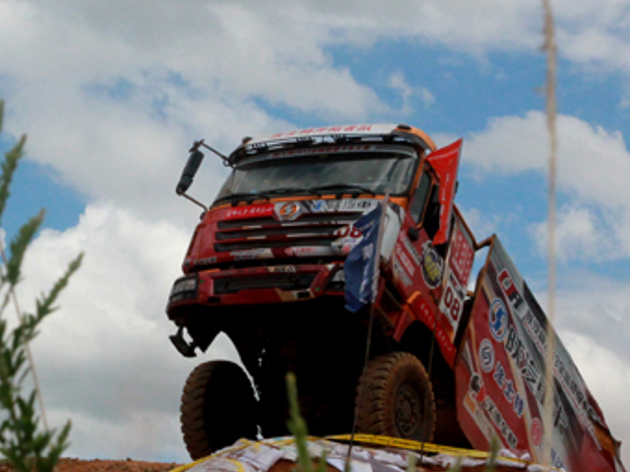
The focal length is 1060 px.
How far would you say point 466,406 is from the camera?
11668 mm

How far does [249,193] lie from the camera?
36.3ft

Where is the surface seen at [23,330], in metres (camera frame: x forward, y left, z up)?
(1.16, 0.33, -0.11)

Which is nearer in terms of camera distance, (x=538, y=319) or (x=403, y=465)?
(x=403, y=465)

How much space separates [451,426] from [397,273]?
271cm

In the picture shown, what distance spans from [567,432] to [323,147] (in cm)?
487

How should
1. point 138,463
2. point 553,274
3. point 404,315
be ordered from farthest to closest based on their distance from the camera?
point 138,463
point 404,315
point 553,274

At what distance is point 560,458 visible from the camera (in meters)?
12.9

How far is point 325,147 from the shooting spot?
11.3m

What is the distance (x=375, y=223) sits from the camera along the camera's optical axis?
367 inches

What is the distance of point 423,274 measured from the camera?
35.6 ft

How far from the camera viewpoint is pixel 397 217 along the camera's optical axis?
10.4 metres

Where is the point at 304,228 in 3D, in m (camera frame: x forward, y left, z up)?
(10.30, 0.10, 0.07)

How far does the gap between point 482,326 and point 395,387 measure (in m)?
2.00

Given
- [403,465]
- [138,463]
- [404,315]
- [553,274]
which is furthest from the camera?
[138,463]

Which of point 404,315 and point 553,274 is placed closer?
point 553,274

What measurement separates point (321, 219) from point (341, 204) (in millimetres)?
256

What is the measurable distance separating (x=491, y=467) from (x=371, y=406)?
9175 millimetres

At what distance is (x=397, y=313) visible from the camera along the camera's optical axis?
10629 millimetres

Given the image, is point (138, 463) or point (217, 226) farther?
point (138, 463)

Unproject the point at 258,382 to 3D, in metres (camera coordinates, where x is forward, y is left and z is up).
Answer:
(11.98, 0.64, -1.66)

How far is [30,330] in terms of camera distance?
1.20 meters

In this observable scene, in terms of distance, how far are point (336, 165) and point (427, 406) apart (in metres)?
2.62
